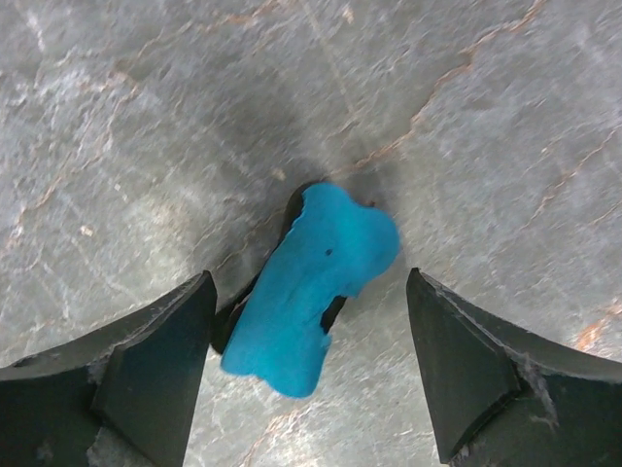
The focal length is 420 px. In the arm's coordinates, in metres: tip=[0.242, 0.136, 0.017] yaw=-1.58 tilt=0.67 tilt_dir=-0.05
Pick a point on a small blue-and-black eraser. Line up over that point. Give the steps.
Small blue-and-black eraser: at (319, 263)
Going straight down, the gripper lands at: (311, 282)
Offset right in the picture ≈ 0.002 m
Offset up in the picture ≈ 0.010 m
Picture right, in the arm's axes = (cos(yaw), sin(yaw)) = (cos(-1.58), sin(-1.58)) = (-0.009, -1.000)
Picture up, in the arm's axes = (-sin(yaw), cos(yaw)) = (1.000, -0.009)
Move = offset right * picture right + offset up * picture up = 0.002 * (-0.009, -1.000) + 0.010 * (1.000, -0.009) = (0.010, -0.002) m
Goal = tip + move = (0.242, 0.136) + (0.010, -0.002) = (0.252, 0.134) m
Distance to move = sqrt(0.010^2 + (-0.002)^2) = 0.010 m
Lined up to begin with (within 0.02 m)? 0.010 < 0.02, so yes
